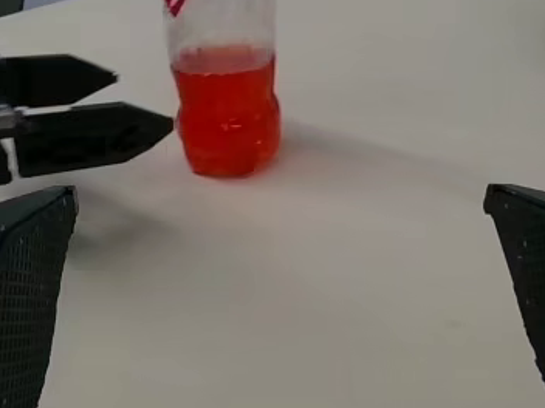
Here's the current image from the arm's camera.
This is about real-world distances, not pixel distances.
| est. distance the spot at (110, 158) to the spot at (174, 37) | 72 mm |
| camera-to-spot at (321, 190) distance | 350 mm |
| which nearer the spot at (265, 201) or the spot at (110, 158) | the spot at (110, 158) |
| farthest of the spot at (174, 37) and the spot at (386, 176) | the spot at (386, 176) |
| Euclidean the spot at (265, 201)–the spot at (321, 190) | 33 mm |
